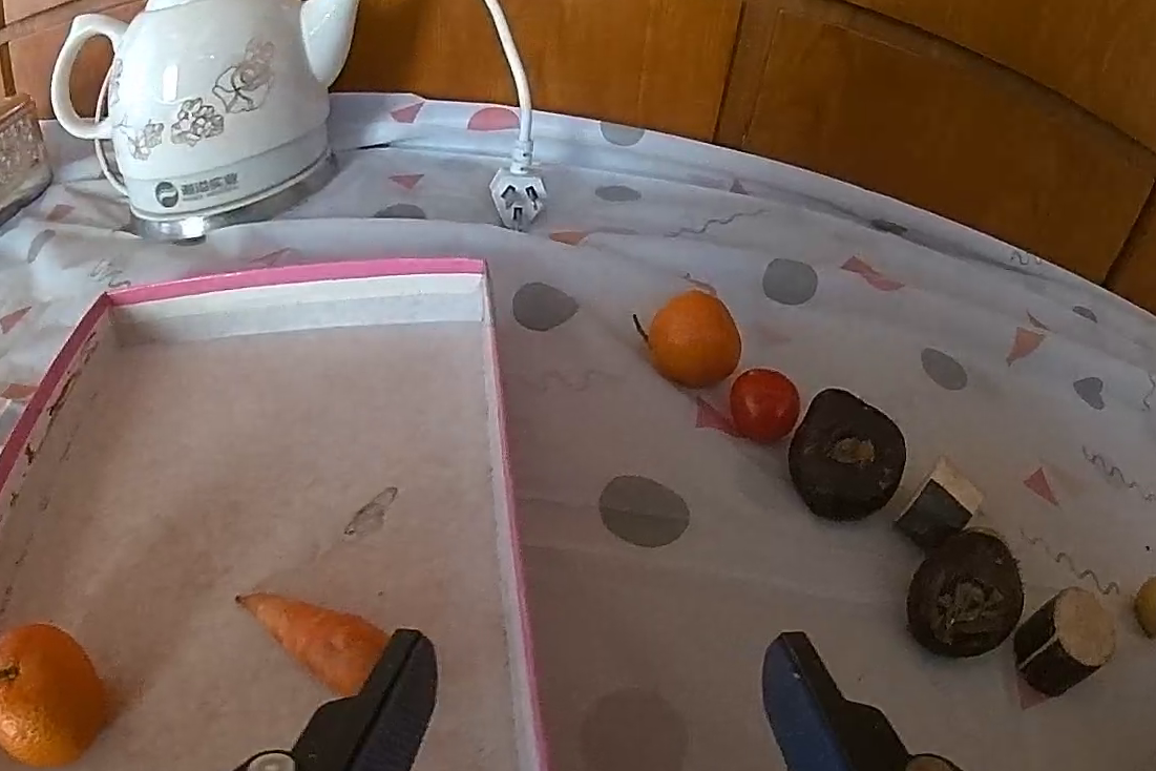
Q1. For someone standing opposite the camera and facing it, is the carrot to their right or left of the orange at pixel (x=693, y=337)?
A. right
B. left
A1. A

Q2. Would tapping the pink-rimmed tray at pixel (x=296, y=432) from the left move it closer to the middle of the image?
A. no
B. yes
A2. B

Q3. Suppose a lens blur is added that grows stronger with distance from the camera. Which of the carrot or the white kettle would be more blurred?
A. the white kettle
B. the carrot
A3. A

Q4. If I drag the orange at pixel (x=693, y=337) straight away from the white kettle, which way does it move in the image, left or right?
A. right
B. left
A4. A

Q5. If y grows downward from the top of the photo, does the orange at pixel (x=693, y=337) have a bigger y than the white kettle?
A. yes
B. no
A5. A

